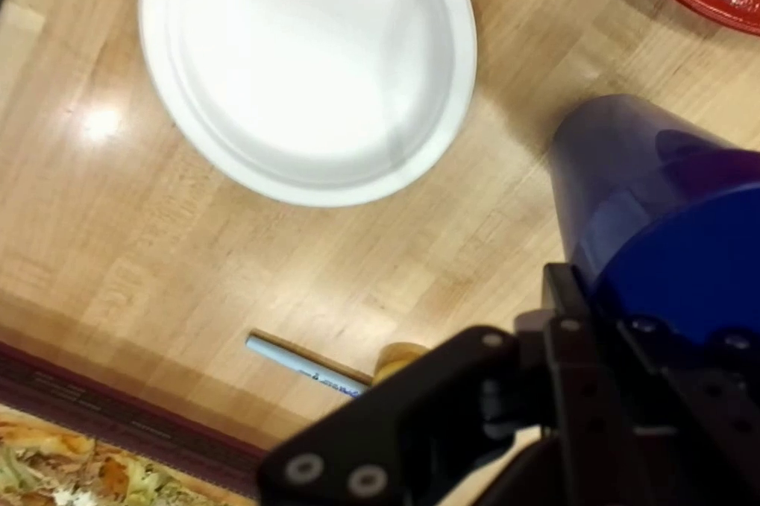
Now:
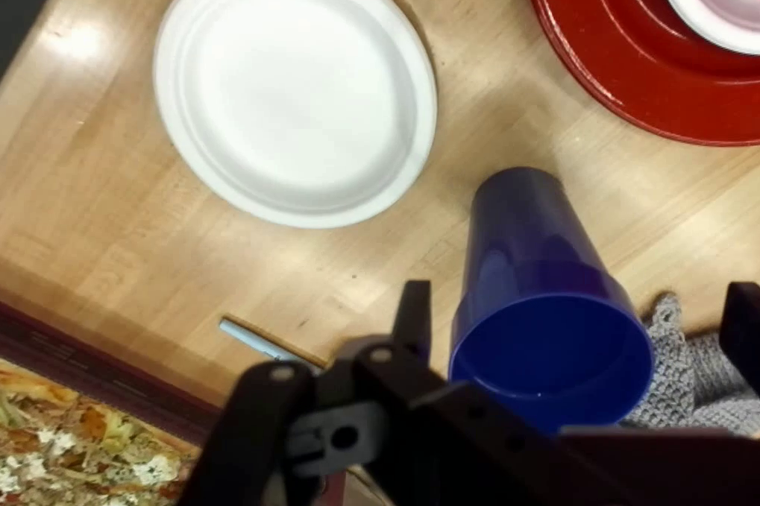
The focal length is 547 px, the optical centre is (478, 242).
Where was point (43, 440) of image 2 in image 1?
[60, 503]
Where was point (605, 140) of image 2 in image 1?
[681, 58]
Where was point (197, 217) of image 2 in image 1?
[209, 213]
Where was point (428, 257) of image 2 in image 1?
[480, 233]
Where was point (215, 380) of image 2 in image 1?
[247, 412]
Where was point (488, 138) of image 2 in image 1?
[540, 74]
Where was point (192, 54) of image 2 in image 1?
[184, 2]
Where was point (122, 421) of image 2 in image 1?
[146, 471]
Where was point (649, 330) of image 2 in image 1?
hidden
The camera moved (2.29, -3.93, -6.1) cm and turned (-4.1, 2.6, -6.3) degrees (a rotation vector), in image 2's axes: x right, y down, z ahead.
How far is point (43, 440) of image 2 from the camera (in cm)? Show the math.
Same point in image 1: (60, 503)
Lens distortion: small
Corrected for the turn = (60, 503) rotated by (4.1, -2.6, 6.3) degrees = (7, 417)
Shift in x = 7 − 43 = -36 px
Pixels from centre = 7 − 478 = -471 px
Depth = (focal length × move right − pixels from centre × move ahead) ÷ shift = (547 × 2.29 − (-471) × (-6.1)) ÷ (-36) = (1252.63 − 2873.1) ÷ (-36) = -1620.47 ÷ (-36) = 45.0 cm
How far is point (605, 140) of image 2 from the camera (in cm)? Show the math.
Same point in image 1: (681, 58)
Lens distortion: small
Corrected for the turn = (681, 58) rotated by (4.1, -2.6, 6.3) degrees = (679, 39)
Shift in y = 39 − 140 = -101 px
Pixels from centre = 39 − 242 = -203 px
Depth = (focal length × move down − pixels from centre × move ahead) ÷ shift = (547 × (-3.93) − (-203) × (-6.1)) ÷ (-101) = (-2149.71 − 1238.3) ÷ (-101) = -3388.01 ÷ (-101) = 33.5 cm
